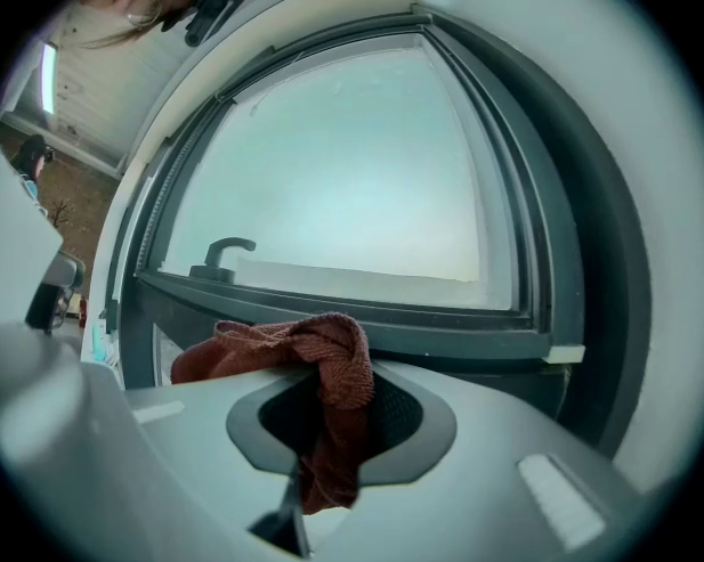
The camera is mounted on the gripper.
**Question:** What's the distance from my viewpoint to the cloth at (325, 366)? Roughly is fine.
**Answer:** 79 millimeters

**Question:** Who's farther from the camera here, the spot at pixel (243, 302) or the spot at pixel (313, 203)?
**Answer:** the spot at pixel (313, 203)

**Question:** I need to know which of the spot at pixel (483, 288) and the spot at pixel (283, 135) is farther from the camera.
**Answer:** the spot at pixel (283, 135)

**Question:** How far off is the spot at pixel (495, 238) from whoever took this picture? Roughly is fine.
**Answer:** 141 millimeters

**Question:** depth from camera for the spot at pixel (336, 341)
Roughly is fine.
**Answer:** 82 millimeters

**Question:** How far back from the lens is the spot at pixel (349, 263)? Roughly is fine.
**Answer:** 200 millimeters

